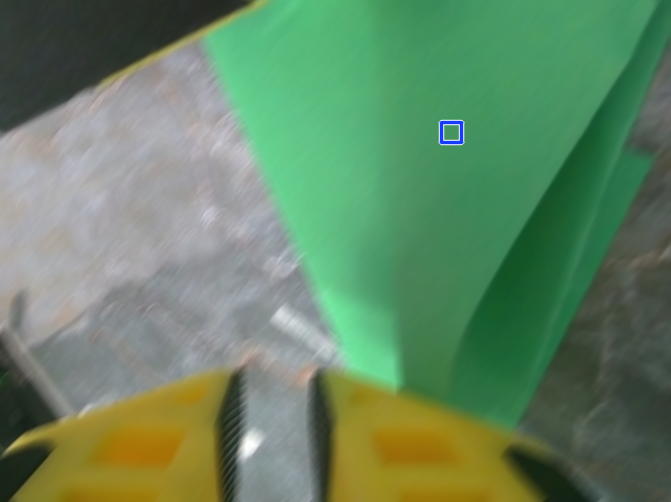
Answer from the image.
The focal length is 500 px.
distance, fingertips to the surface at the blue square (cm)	6
